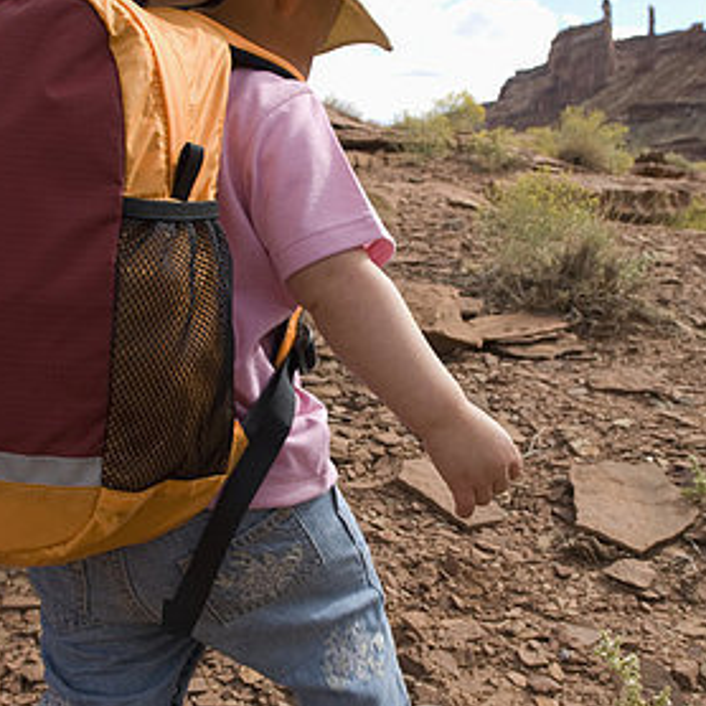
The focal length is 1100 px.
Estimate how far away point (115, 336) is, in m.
0.622
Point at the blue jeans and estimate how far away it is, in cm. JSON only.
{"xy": [151, 669], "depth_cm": 80.4}
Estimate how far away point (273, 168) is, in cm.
69.7
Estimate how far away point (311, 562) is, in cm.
78.6
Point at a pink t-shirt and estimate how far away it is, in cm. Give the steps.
Location: (285, 237)
Edge pixels: (275, 74), (290, 501)
Size in the image = √((290 - 275)² + (501 - 74)²) = 427 px
Real size ≈ 27.4 cm
Distance from the camera = focal length · real size / size in the image = 1100 · 27.4 / 427 = 70.6 cm
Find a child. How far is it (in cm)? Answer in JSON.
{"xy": [300, 529], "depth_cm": 77.5}
